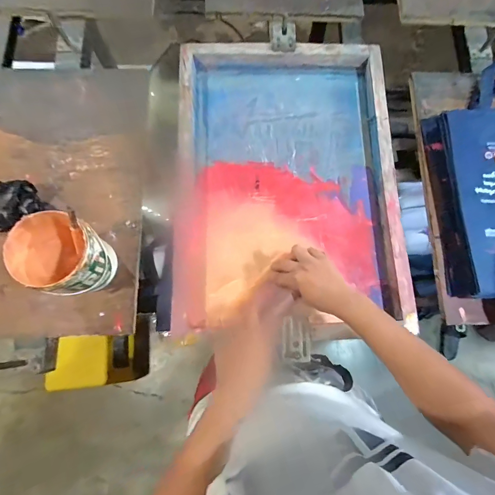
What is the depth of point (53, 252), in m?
0.457
